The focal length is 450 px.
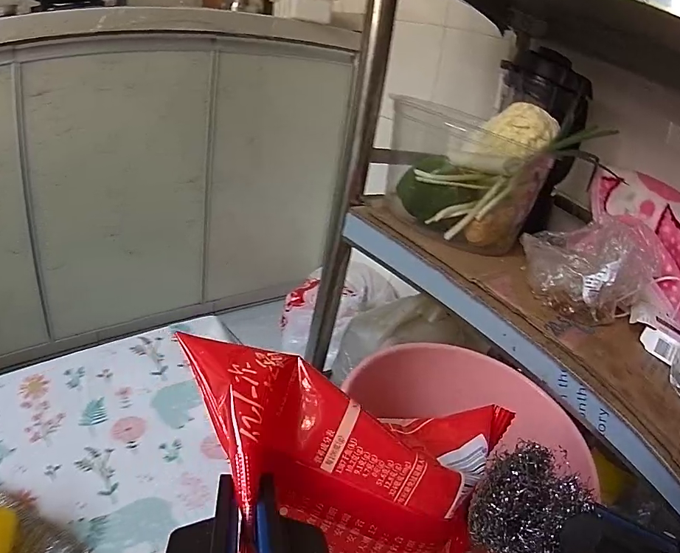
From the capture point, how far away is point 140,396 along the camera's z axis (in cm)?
27.7

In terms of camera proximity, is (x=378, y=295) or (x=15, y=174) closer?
(x=15, y=174)

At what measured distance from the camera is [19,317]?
2.583 ft

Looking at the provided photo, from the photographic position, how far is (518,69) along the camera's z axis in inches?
24.16

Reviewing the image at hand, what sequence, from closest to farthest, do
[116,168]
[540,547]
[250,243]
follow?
[540,547]
[116,168]
[250,243]

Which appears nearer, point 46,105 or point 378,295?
point 46,105

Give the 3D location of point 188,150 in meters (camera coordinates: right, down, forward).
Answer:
(-0.302, -0.275, 0.899)

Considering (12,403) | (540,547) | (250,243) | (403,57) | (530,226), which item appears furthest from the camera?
(250,243)

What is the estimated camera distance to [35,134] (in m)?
0.670

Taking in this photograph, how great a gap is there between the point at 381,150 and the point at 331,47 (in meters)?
0.542

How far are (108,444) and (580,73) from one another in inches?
33.58

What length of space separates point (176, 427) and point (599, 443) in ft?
1.269

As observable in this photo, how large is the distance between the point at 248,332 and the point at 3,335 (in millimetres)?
606

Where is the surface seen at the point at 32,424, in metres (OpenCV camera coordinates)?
(-0.195, 0.088, 0.231)

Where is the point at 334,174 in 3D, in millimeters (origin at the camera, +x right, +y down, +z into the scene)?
(-7, -269, 1186)

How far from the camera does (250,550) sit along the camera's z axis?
94mm

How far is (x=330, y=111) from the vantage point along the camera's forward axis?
1.079m

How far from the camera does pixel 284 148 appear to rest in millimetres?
1052

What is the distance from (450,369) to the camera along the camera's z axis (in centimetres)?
39.6

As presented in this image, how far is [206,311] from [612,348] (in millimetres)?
955

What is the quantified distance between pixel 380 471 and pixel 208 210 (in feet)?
3.129

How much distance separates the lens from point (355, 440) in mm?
122

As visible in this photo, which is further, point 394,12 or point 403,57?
point 403,57
